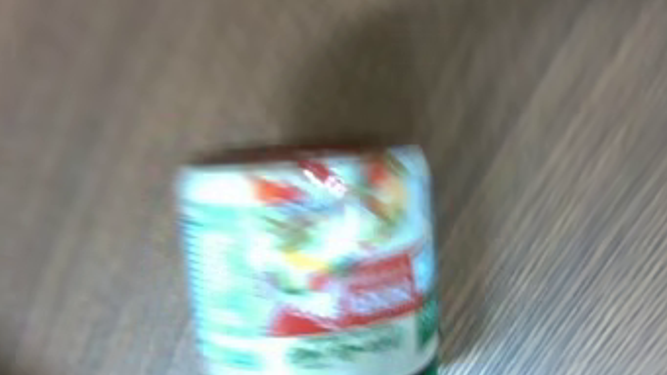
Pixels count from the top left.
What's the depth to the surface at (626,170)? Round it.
I'd estimate 18 centimeters.
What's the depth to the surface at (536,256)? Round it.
I'd estimate 19 centimeters.
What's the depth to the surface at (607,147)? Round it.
I'd estimate 18 centimeters.
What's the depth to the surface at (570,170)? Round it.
I'd estimate 18 centimeters.
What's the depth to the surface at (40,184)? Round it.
I'd estimate 26 centimeters.
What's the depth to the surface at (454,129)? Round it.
I'd estimate 19 centimeters.
